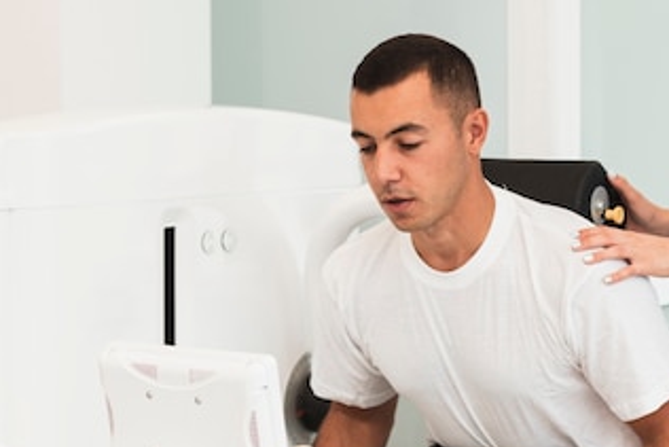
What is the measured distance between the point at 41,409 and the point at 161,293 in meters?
0.23

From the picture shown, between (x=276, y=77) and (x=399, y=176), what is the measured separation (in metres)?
0.97

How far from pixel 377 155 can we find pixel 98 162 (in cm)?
33

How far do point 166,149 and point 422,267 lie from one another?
1.15ft

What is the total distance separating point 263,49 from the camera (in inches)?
115

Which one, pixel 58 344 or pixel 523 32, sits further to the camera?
pixel 523 32

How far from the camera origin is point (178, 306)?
7.16 feet

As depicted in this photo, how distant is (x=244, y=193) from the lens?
2276mm

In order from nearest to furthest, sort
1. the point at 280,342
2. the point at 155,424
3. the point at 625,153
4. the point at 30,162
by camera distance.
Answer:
1. the point at 155,424
2. the point at 30,162
3. the point at 280,342
4. the point at 625,153

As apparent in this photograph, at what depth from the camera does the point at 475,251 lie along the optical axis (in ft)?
6.72

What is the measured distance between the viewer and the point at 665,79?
2.87 m

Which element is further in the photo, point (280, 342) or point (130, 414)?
point (280, 342)

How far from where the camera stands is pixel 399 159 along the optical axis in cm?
199

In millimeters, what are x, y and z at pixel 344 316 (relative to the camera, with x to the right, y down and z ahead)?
(12, 117, 2166)

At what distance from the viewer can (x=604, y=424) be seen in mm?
2063

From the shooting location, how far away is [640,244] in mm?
1997

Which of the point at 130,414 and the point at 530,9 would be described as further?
the point at 530,9

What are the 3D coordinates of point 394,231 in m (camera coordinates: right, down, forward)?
(0.08, 0.01, 2.16)

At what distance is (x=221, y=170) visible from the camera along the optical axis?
2.24 metres

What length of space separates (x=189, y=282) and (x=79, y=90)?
0.50m

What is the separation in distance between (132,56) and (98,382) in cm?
74

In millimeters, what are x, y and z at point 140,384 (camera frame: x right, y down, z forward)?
(-185, 154, 1661)

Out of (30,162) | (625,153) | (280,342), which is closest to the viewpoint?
(30,162)
